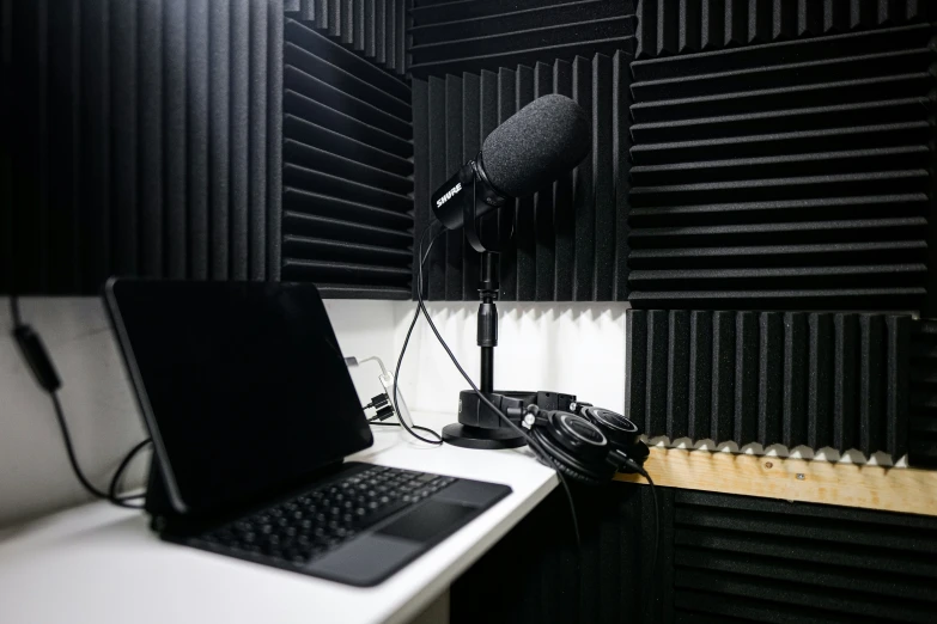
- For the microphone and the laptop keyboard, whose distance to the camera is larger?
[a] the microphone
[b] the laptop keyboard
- [a]
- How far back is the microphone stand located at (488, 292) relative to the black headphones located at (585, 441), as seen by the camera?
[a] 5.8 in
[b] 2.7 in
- [a]
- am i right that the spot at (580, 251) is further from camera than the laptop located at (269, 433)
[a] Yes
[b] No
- [a]
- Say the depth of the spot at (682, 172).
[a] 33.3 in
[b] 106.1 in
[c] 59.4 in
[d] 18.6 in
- [a]
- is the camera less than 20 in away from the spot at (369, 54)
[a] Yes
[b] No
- [b]
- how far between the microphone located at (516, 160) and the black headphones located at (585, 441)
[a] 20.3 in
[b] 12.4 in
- [b]
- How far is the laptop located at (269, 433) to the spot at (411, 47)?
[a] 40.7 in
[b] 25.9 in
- [b]
